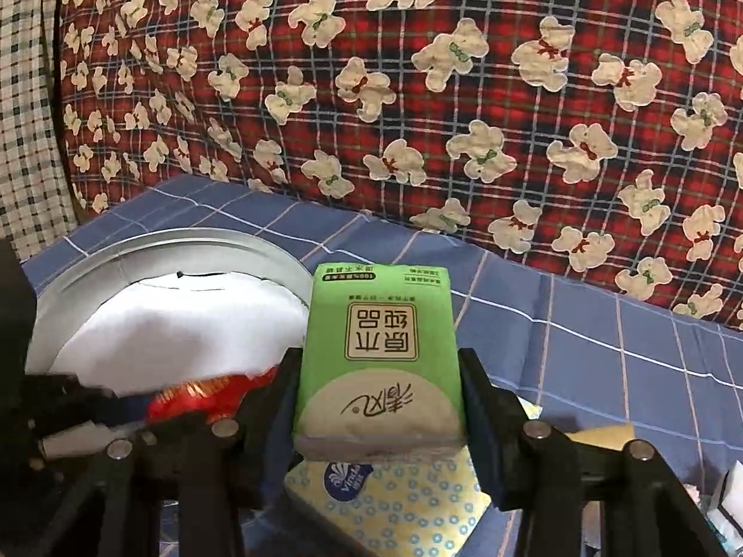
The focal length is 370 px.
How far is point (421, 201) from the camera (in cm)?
44.2
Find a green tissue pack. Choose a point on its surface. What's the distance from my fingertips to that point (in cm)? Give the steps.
Where the fingertips would meet: at (381, 363), depth ≈ 12.9 cm
Green tissue pack: at (378, 397), depth ≈ 9.7 cm
Forward = object depth - fingertip depth = 9.7 - 12.9 = -3.2 cm
Right of the fingertips ≈ -0.1 cm
Down from the fingertips ≈ 0.1 cm
Distance = √(forward² + right² + down²) = √((-3.2)² + (-0.1)² + 0.1²) = 3.2 cm
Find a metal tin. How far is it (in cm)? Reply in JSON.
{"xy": [188, 250], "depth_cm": 33.4}
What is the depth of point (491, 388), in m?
0.10
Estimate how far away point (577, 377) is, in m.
0.28
